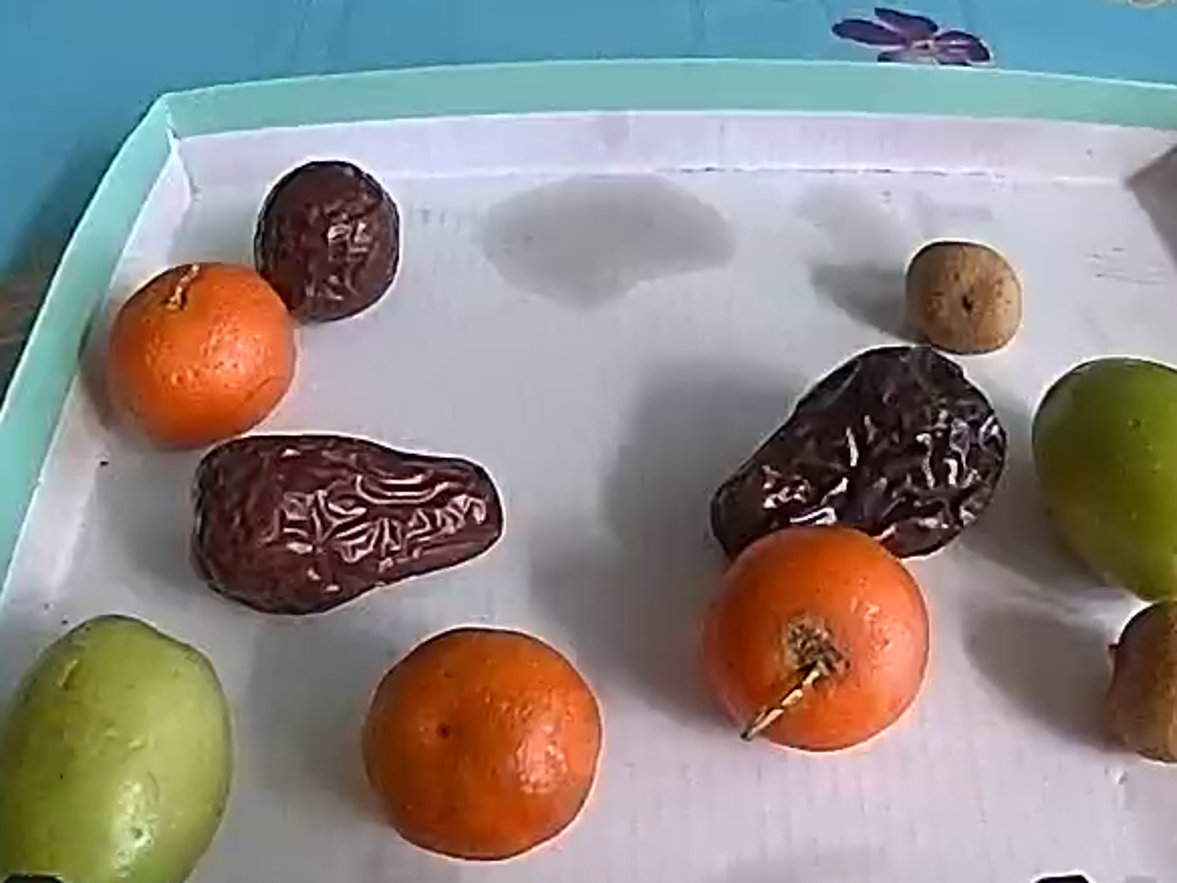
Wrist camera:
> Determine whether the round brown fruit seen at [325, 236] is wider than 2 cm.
Yes
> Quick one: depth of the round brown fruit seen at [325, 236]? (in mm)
247 mm
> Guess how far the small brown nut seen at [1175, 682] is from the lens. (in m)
0.180 m
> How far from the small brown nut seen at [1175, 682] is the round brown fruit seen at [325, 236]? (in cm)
18.3 cm
